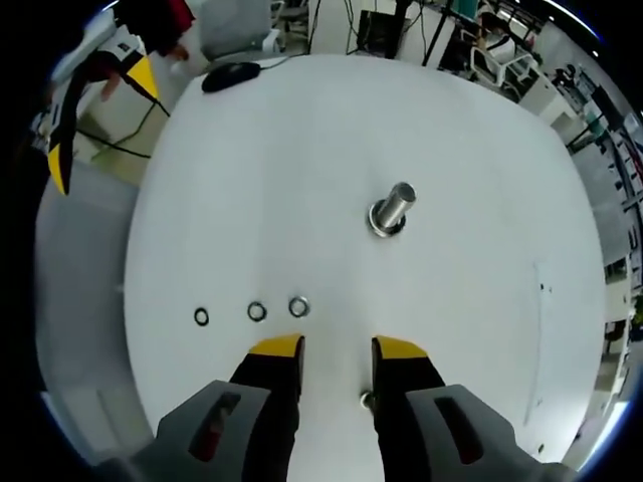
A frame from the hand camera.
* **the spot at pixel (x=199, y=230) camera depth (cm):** 19.7
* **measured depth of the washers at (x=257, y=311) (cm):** 18.0
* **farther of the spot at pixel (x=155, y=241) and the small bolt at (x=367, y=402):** spot at pixel (x=155, y=241)
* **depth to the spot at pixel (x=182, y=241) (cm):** 19.3
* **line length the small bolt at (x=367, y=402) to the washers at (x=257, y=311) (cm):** 13.6
